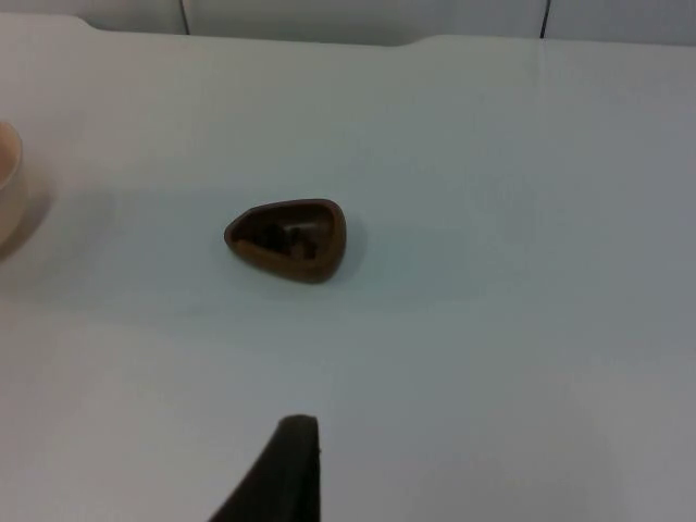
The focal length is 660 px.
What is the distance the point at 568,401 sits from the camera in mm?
428

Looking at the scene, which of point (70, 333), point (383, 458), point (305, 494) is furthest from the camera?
point (70, 333)

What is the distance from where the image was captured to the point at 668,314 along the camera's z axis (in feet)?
1.552

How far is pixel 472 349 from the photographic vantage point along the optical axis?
0.457 m

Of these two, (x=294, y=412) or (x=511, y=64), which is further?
(x=511, y=64)

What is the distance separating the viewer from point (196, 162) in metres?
0.600

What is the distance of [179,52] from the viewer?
2.374ft

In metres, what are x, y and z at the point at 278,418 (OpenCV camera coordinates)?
(-0.043, 0.089, 0.426)

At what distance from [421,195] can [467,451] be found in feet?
0.777

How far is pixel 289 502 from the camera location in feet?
0.286

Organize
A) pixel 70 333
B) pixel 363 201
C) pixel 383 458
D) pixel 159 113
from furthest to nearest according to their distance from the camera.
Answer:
pixel 159 113 → pixel 363 201 → pixel 70 333 → pixel 383 458

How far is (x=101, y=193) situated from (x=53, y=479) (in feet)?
0.859

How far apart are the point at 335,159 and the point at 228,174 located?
3.78 inches

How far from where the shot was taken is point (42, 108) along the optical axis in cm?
66.0

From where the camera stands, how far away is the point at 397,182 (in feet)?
1.886

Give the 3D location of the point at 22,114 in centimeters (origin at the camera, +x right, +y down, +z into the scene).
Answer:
(-31.7, -16.2, 65.4)

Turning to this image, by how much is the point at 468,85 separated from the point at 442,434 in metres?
0.392

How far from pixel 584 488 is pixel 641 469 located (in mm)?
38

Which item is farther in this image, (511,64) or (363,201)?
(511,64)

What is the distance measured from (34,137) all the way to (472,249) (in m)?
0.421

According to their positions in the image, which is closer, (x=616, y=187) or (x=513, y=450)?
(x=513, y=450)

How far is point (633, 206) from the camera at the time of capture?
1.795 ft

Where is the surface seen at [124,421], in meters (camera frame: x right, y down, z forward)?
(-0.142, 0.091, 0.428)
